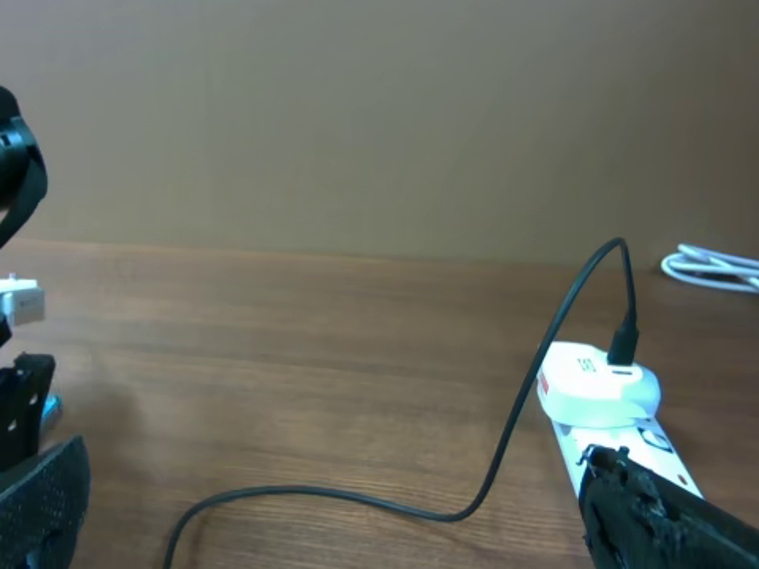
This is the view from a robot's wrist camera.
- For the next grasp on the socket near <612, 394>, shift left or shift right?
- right
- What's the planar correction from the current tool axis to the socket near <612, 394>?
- 17.2 centimetres to the right; 12.5 centimetres down
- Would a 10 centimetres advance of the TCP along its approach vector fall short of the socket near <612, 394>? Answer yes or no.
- yes
